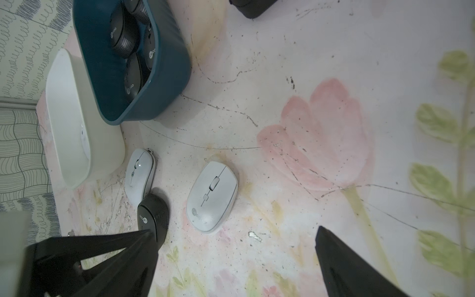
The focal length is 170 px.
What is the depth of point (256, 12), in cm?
18.0
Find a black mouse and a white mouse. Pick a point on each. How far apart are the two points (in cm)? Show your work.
Black mouse: pixel (124, 34), depth ~ 27.5 cm
White mouse: pixel (213, 192), depth ~ 21.0 cm
Gap in the image plane ~ 27.4 cm
Depth gap = 27.5 - 21.0 = 6.5 cm
Total distance = sqrt(gap in the image plane**2 + depth gap**2) = sqrt(27.4**2 + 6.5**2) = 28.2 cm
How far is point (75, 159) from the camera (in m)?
0.383
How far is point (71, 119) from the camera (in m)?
0.402
